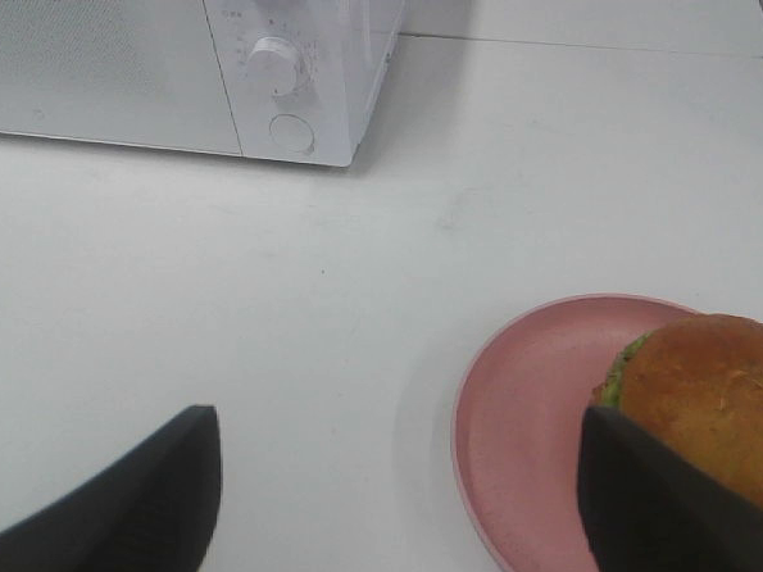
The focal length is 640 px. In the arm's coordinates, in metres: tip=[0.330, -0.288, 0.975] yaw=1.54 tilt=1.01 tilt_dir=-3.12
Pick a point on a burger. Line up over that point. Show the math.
Burger: pixel (722, 398)
Where the gripper would land: below the picture
Gap right in the picture: about 0.134 m
Gap up in the picture: about 0.084 m
Picture right, in the arm's axes = (cos(yaw), sin(yaw)) = (cos(1.54), sin(1.54)) = (0.031, 1.000)
Picture up, in the arm's axes = (-sin(yaw), cos(yaw)) = (-1.000, 0.031)
Move = gap right * picture right + gap up * picture up = 0.134 * (0.031, 1.000) + 0.084 * (-1.000, 0.031) = (-0.080, 0.137) m
Target = tip + move = (0.330, -0.288) + (-0.080, 0.137) = (0.250, -0.151) m
Length of the move = sqrt((-0.080)^2 + 0.137^2) = 0.159 m
Lined up before the move (within 0.02 m)? 0.159 >= 0.02, so no
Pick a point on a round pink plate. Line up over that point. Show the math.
Round pink plate: pixel (530, 411)
Where the gripper would land: below the picture
Gap right in the picture: about 0.064 m
Gap up in the picture: about 0.124 m
Picture right, in the arm's axes = (cos(yaw), sin(yaw)) = (cos(1.54), sin(1.54)) = (0.031, 1.000)
Picture up, in the arm's axes = (-sin(yaw), cos(yaw)) = (-1.000, 0.031)
Move = gap right * picture right + gap up * picture up = 0.064 * (0.031, 1.000) + 0.124 * (-1.000, 0.031) = (-0.122, 0.068) m
Target = tip + move = (0.330, -0.288) + (-0.122, 0.068) = (0.208, -0.220) m
Length of the move = sqrt((-0.122)^2 + 0.068^2) = 0.140 m
Lined up before the move (within 0.02 m)? 0.140 >= 0.02, so no
